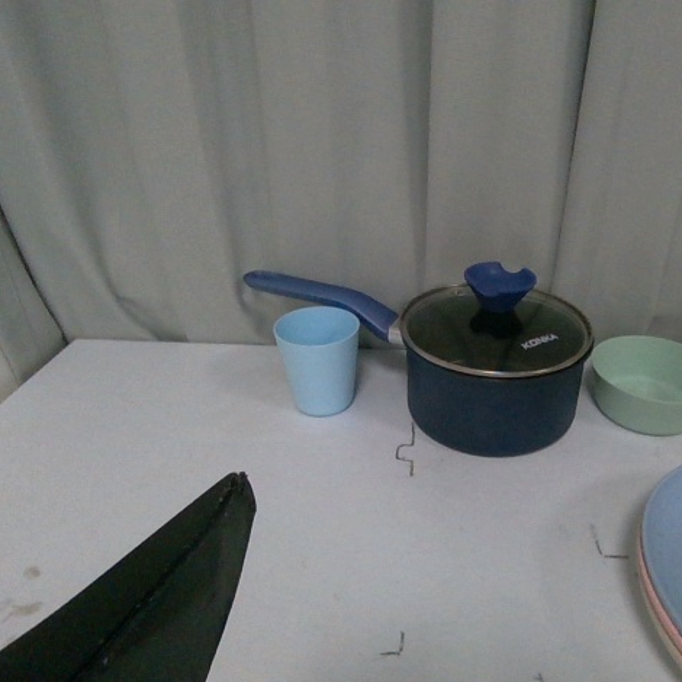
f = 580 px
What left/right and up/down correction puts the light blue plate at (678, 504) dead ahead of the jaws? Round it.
Right 17 centimetres, down 23 centimetres
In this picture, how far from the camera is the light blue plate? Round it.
42 centimetres
